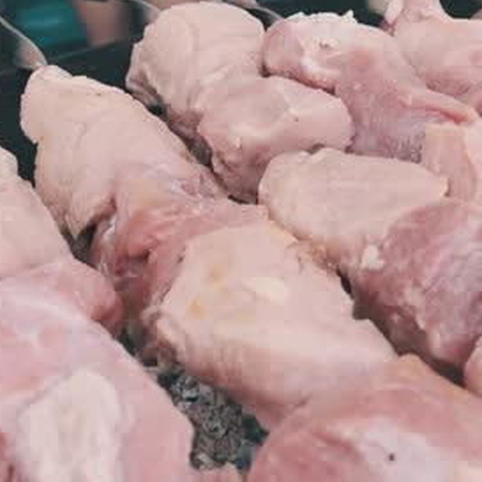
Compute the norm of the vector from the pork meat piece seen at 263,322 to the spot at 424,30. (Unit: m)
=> 0.191 meters.
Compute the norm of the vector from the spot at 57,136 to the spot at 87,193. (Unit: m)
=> 0.031 meters.
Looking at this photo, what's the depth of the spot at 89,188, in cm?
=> 55.0 centimeters.
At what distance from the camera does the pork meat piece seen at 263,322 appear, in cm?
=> 47.5 centimeters.
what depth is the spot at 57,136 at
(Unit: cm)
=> 56.7 centimeters.
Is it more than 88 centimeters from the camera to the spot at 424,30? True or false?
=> False.
